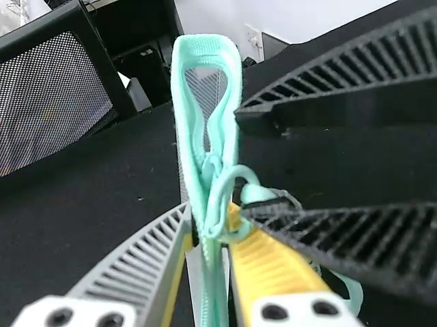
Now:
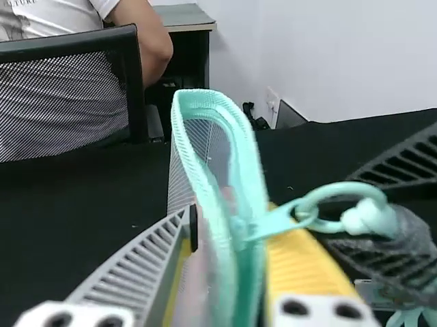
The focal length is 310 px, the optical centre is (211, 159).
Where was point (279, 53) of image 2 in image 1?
out of view
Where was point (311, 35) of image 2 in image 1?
out of view
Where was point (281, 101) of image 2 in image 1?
[263, 33]
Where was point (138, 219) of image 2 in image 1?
[142, 192]
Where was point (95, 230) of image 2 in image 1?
[105, 214]
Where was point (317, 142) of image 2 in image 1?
[300, 63]
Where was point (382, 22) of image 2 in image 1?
out of view
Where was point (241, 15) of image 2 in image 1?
out of view
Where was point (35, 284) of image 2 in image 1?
[65, 277]
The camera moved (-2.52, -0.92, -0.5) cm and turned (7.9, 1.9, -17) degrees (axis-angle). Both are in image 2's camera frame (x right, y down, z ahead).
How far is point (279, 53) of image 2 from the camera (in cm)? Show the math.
Match in image 1: out of view, so can't triangulate
Depth by eye ≈ 172.5 cm
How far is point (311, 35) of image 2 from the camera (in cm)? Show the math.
Match in image 1: out of view, so can't triangulate
Depth by eye ≈ 141.9 cm
